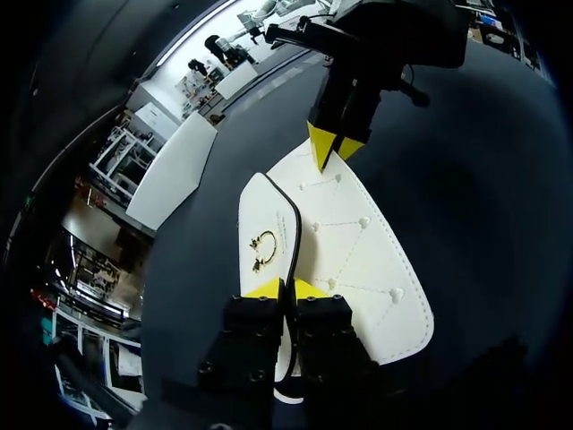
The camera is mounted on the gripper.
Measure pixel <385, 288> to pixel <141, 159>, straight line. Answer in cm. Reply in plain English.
Estimated: 436.9cm.
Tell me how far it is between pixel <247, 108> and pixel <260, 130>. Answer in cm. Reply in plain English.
I get 31.8cm.
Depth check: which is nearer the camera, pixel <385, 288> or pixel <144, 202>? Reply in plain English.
Pretty sure it's pixel <385, 288>.
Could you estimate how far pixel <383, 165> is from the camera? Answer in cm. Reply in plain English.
Around 19.3cm.
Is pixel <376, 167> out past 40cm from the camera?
no
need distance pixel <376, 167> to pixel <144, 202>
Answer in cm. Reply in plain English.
Around 64.6cm.
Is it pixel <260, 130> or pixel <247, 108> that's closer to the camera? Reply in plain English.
It looks like pixel <260, 130> is nearer.
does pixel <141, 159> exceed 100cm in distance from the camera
yes
